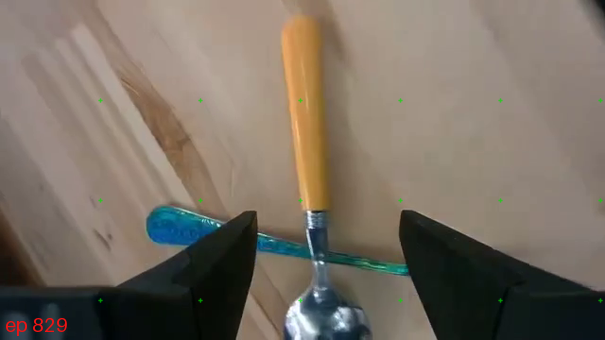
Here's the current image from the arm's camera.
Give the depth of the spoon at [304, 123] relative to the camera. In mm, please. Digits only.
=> 153
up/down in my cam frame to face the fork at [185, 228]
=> down
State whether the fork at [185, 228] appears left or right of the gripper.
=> left
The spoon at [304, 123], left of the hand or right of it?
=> left
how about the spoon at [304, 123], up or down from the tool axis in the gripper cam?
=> up
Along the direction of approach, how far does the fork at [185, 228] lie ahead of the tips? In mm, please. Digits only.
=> 42
